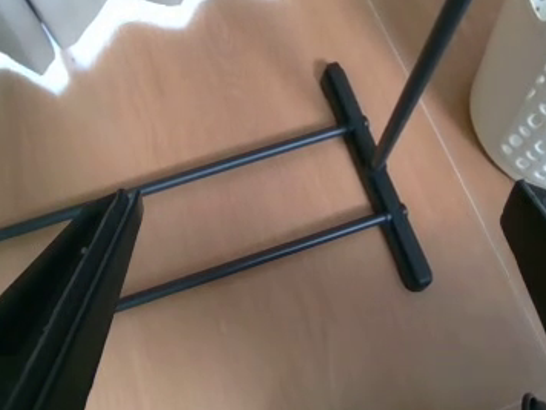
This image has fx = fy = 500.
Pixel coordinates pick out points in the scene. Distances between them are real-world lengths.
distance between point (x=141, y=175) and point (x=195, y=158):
9 centimeters
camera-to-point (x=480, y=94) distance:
76 centimeters
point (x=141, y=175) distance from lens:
80 centimeters
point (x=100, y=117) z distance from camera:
84 centimeters
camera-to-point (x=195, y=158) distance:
81 centimeters
